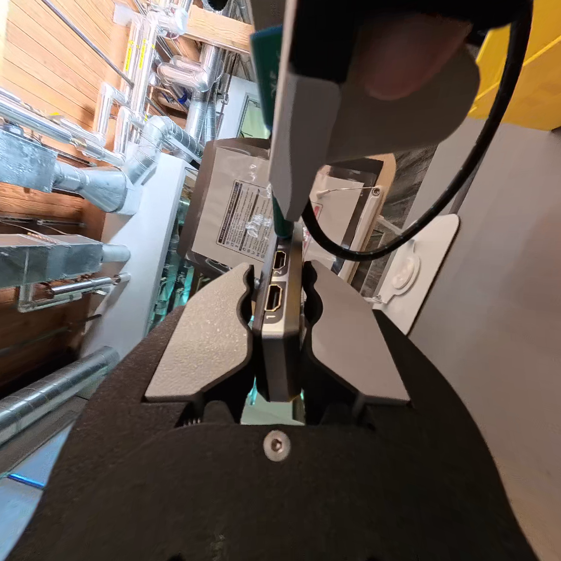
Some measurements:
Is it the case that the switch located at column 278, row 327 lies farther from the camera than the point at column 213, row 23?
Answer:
no
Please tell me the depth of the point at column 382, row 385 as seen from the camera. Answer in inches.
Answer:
approximately 2.6 inches
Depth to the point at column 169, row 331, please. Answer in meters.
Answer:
approximately 0.081 meters
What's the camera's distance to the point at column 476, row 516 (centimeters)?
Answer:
approximately 4.1 centimeters
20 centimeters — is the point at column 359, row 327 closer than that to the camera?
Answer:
yes
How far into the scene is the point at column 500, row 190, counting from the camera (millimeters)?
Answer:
approximately 303 millimeters
